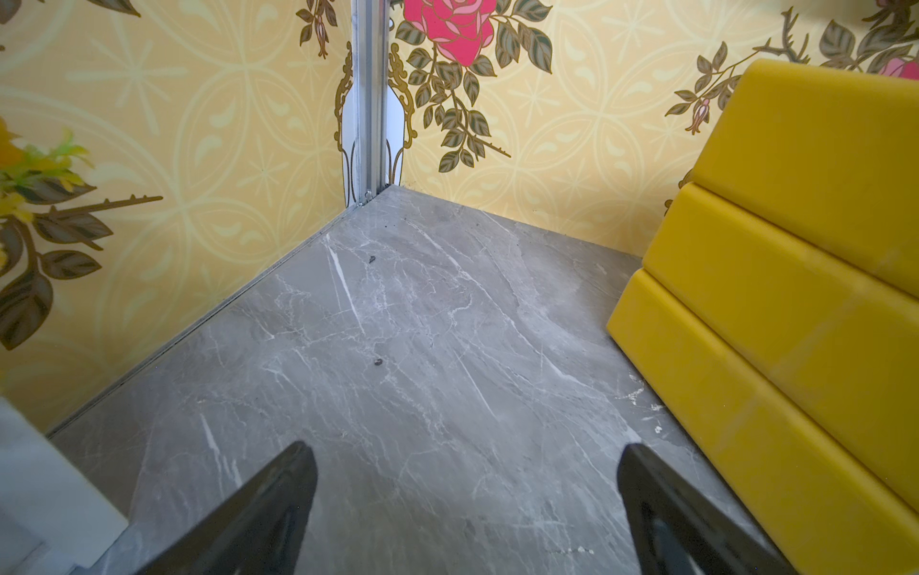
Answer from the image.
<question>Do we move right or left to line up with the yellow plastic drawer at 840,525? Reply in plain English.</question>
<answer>Relative to my fingers, the yellow plastic drawer at 840,525 is on my right.</answer>
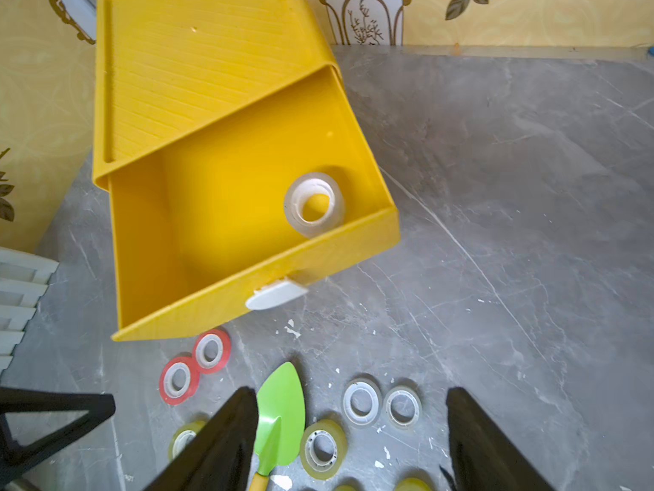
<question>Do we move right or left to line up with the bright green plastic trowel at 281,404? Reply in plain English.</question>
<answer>Relative to my fingers, the bright green plastic trowel at 281,404 is on my left.</answer>
